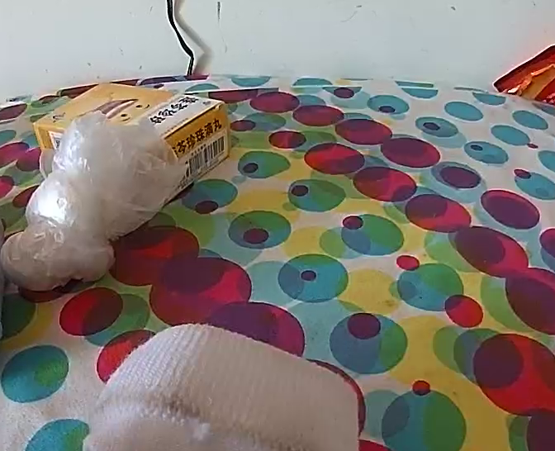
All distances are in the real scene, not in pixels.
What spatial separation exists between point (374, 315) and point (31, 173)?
0.643 feet

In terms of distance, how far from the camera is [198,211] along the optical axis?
21.3 centimetres

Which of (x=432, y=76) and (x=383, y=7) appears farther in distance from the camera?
(x=432, y=76)

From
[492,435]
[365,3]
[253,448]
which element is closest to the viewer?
[253,448]

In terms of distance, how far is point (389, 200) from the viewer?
0.217 m

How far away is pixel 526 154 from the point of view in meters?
0.254

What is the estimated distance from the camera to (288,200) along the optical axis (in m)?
0.217

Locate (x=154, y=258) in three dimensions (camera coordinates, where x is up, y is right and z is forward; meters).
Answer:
(-0.012, -0.047, 0.191)

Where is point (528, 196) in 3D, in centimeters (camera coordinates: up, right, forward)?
(1.9, 11.9, 22.2)

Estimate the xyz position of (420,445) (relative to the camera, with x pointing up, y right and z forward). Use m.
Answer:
(-0.058, 0.041, 0.126)

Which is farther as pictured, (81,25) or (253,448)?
(81,25)

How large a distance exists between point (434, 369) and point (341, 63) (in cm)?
23.5

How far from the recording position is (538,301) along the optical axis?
0.168 metres

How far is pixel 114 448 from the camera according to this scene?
8.2 centimetres

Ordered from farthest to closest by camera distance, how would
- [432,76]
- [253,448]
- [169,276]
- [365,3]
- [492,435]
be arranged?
[432,76] → [365,3] → [169,276] → [492,435] → [253,448]

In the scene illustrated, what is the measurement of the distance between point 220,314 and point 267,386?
0.076 m

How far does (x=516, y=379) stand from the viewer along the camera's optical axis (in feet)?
0.466

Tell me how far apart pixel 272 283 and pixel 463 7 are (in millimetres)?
236

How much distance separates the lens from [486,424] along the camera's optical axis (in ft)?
0.426

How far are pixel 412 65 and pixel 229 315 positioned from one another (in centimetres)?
23.4

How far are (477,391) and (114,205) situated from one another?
0.437 feet

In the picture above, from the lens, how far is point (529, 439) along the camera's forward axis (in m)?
0.125

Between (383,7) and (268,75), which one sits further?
(268,75)
